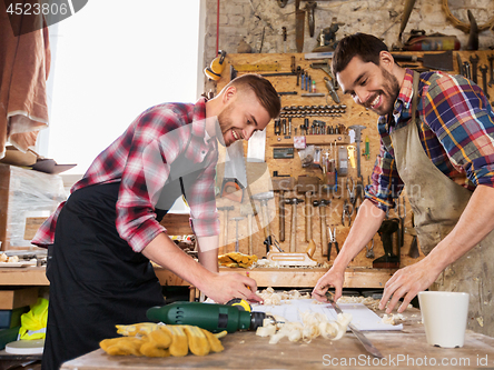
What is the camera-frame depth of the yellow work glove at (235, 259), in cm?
263.7
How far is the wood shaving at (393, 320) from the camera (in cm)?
102.3
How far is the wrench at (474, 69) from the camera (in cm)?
345.1
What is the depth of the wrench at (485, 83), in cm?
343.9
